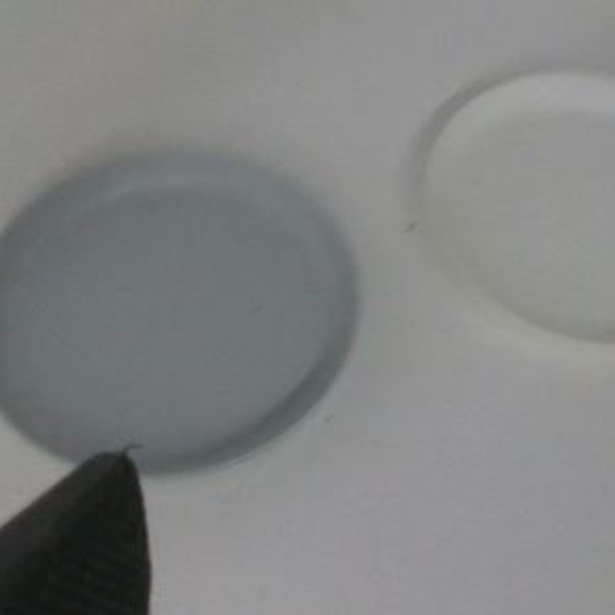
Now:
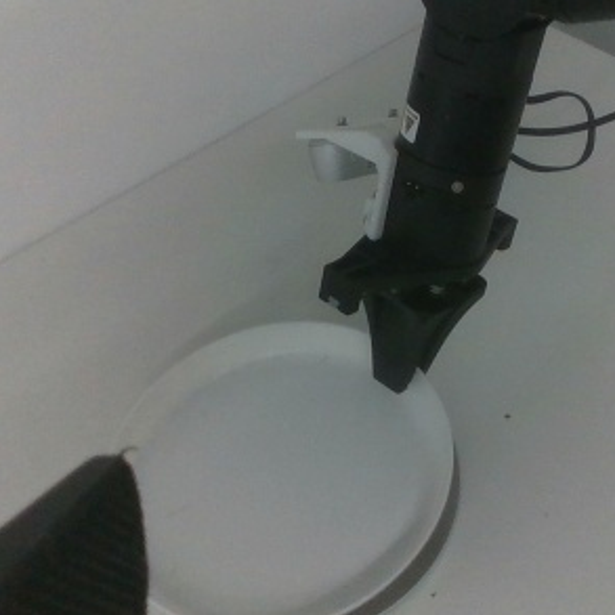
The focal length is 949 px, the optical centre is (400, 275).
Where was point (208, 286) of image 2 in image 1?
[62, 68]
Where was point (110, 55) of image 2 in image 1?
out of view
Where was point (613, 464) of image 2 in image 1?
[521, 281]
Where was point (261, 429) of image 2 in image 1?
[131, 237]
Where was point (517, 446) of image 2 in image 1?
[420, 260]
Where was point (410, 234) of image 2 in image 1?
moved
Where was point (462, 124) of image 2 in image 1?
moved
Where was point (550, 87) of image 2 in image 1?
out of view
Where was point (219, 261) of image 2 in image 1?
[74, 38]
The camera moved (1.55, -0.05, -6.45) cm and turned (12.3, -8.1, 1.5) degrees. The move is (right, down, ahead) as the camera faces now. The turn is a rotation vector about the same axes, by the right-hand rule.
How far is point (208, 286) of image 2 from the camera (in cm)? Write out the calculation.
In image 1: (62, 68)
Lens distortion: small
With the camera's turn undone = (62, 68) rotated by (-12.3, 8.1, -1.5) degrees = (210, 286)
Shift in x = 210 - 208 = 2 px, too small to triangulate
Estimated depth ≈ 68.5 cm
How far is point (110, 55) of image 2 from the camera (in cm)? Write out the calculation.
In image 1: out of view, so can't triangulate
Estimated depth ≈ 67.1 cm
